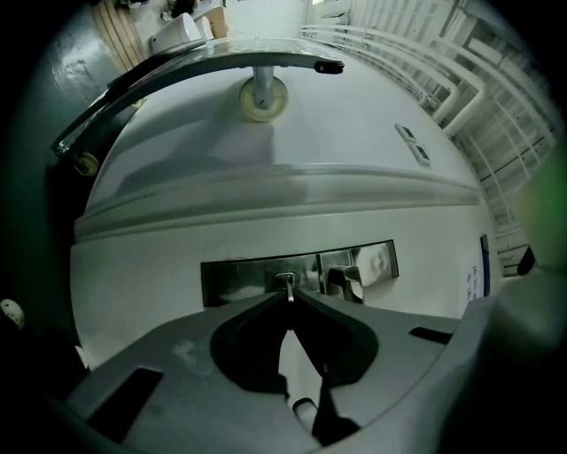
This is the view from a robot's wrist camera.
camera-to-spot at x=196, y=211 distance (cm): 21
the spot at x=173, y=185 vs the spot at x=190, y=296 depth delta (cm): 5
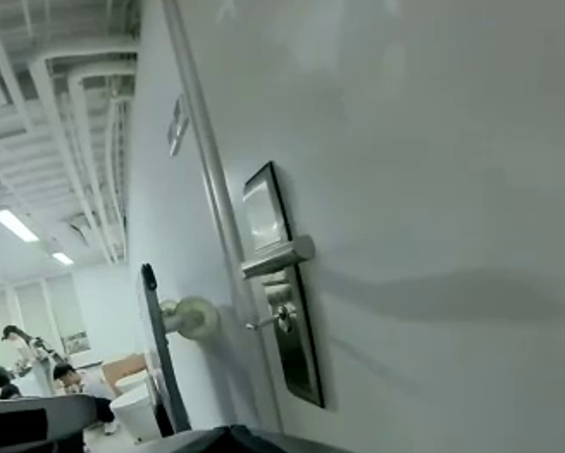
camera-to-spot at x=223, y=64 distance (cm): 41
the spot at x=121, y=74 vs the spot at x=212, y=304 depth delta (cm): 55
